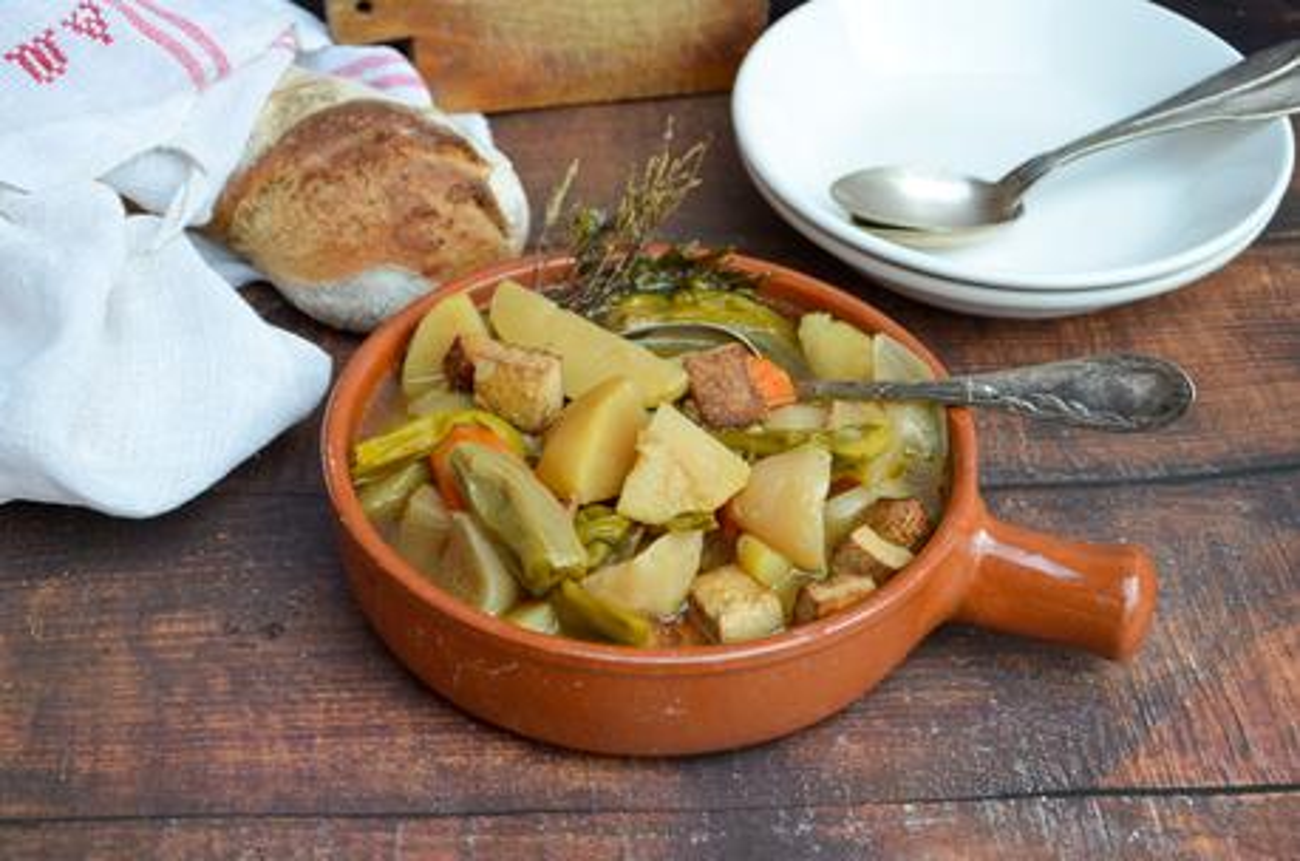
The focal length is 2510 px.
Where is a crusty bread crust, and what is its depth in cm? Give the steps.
Location: (366, 202)
Edge pixels: (227, 185), (525, 219)
Apparent size = √((525 - 227)² + (219 - 185)²) = 300 px
Actual size ≈ 11.3 cm
Depth = focal length · actual size / apparent size = 2510 · 11.3 / 300 = 94.5 cm
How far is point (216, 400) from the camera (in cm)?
87.7
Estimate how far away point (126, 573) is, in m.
0.865
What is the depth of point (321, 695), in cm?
82.5
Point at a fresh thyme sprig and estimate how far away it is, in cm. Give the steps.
Location: (621, 227)
Edge pixels: (559, 301), (698, 143)
Apparent size = √((698 - 559)² + (301 - 143)²) = 210 px
Actual size ≈ 7.6 cm
Depth = focal length · actual size / apparent size = 2510 · 7.6 / 210 = 90.8 cm
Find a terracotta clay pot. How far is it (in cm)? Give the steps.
Location: (726, 672)
Edge pixels: (352, 587), (1151, 610)
Apparent size = √((1151 - 352)² + (610 - 587)²) = 799 px
Actual size ≈ 25.1 cm
Depth = focal length · actual size / apparent size = 2510 · 25.1 / 799 = 78.8 cm
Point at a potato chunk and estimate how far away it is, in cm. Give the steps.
Location: (582, 346)
Edge pixels: (494, 304), (681, 395)
Apparent size = √((681 - 494)² + (395 - 304)²) = 208 px
Actual size ≈ 7.1 cm
Depth = focal length · actual size / apparent size = 2510 · 7.1 / 208 = 85.7 cm
